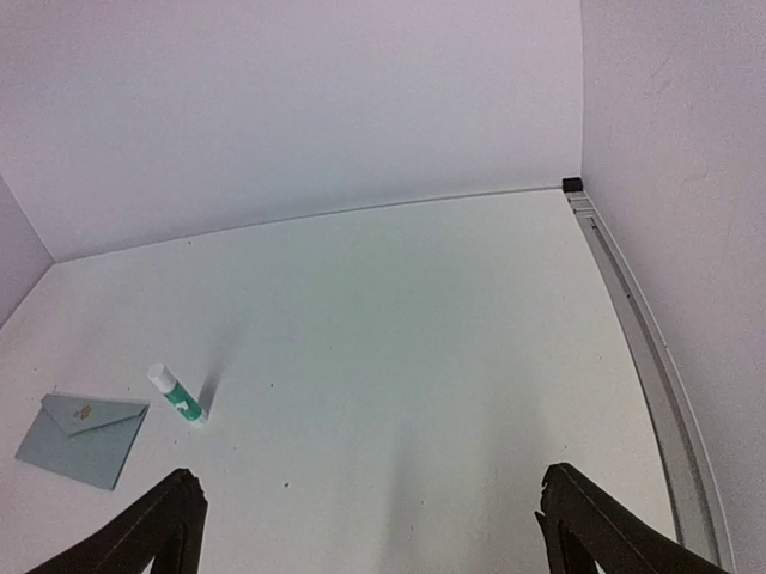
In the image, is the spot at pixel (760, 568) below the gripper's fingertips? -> yes
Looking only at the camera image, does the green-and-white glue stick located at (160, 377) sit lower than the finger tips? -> no
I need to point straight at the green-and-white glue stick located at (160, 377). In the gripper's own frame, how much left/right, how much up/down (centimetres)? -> left 18.8; down 13.0
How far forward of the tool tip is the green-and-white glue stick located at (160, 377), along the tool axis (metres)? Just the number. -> 0.201
